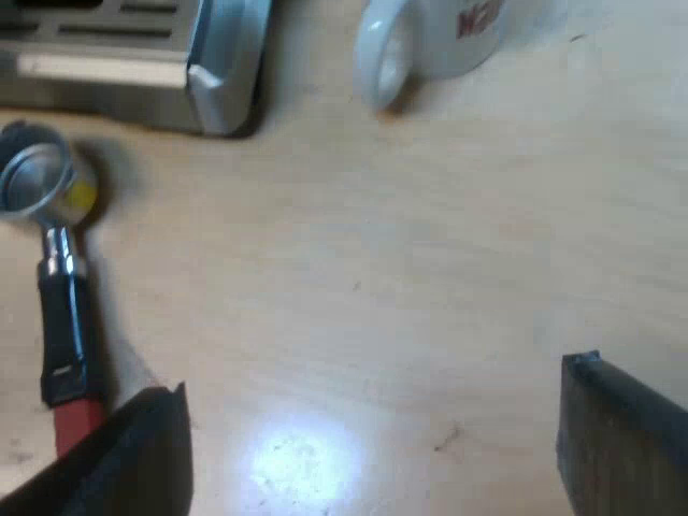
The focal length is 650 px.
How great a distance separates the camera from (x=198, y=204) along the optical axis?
0.39m

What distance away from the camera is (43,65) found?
1.185ft

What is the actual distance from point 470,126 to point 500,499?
0.20 metres

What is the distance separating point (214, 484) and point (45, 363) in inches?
4.25

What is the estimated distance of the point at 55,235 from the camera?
0.37 metres

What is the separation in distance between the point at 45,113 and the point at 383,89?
215 millimetres

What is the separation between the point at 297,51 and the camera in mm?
411

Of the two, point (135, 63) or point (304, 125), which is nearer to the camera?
point (135, 63)

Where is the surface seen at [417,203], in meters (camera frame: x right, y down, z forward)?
(0.036, -0.038, 0.373)

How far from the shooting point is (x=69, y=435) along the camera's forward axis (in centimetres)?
33.1

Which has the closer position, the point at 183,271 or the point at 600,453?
the point at 600,453

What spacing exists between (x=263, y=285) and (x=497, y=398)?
0.459 ft

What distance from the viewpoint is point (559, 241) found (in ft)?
1.18

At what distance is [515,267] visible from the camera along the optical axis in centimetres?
35.7

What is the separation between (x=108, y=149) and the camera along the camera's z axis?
0.40 m

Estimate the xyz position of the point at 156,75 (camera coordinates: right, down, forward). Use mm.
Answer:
(-105, -104, 353)
